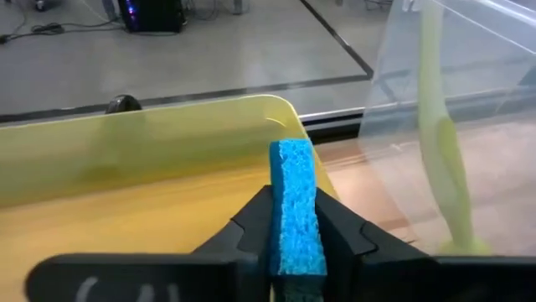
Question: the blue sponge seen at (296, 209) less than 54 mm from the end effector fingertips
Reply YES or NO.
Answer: YES.

